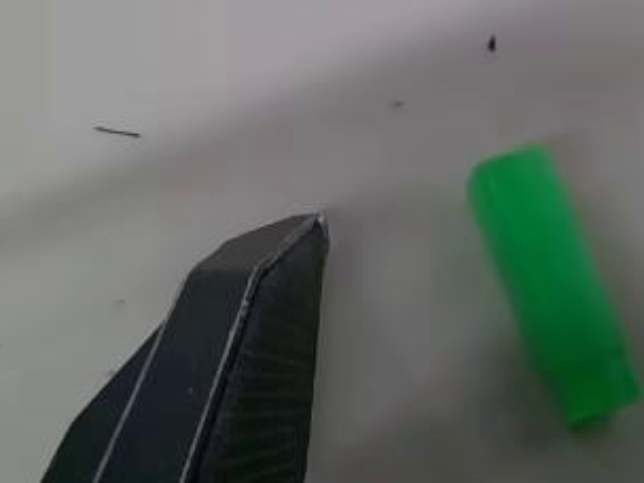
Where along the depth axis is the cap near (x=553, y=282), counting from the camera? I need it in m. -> 0.098 m
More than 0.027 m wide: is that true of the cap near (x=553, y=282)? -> no
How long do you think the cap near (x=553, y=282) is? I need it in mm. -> 33 mm
